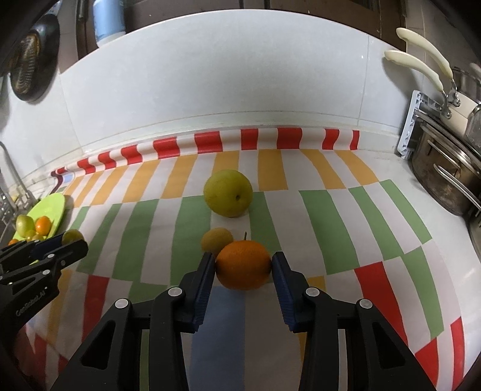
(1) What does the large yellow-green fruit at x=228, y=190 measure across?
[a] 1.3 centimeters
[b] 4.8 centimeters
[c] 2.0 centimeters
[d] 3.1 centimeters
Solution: b
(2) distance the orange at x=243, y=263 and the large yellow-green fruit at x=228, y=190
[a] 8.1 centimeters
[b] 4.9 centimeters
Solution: a
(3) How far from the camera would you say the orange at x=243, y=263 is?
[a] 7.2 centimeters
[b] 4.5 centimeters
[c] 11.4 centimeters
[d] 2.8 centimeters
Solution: c
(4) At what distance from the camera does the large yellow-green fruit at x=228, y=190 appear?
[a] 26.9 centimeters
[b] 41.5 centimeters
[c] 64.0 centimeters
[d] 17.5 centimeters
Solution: d
